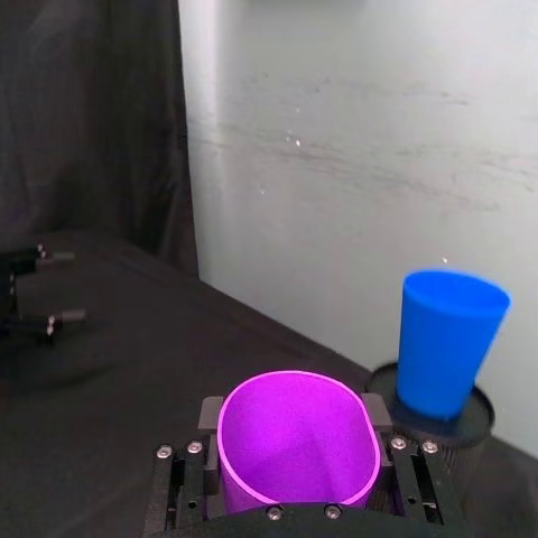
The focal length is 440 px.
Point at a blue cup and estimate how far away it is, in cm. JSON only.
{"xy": [453, 311], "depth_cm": 24.9}
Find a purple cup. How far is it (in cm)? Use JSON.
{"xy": [296, 434], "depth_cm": 16.9}
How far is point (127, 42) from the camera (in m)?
0.810
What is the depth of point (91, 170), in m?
0.844
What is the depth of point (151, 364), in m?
0.479
